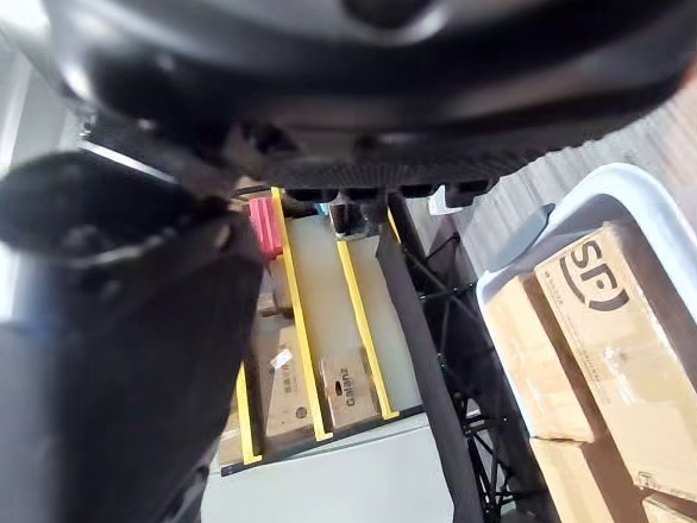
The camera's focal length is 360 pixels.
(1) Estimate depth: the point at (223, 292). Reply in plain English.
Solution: Close to 6.3 cm.
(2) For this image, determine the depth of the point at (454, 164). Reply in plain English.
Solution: Around 6.6 cm.
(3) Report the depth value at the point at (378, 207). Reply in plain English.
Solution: Depth: 10.1 cm.
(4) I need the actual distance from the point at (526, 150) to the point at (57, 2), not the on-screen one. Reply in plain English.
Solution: About 6.9 cm.
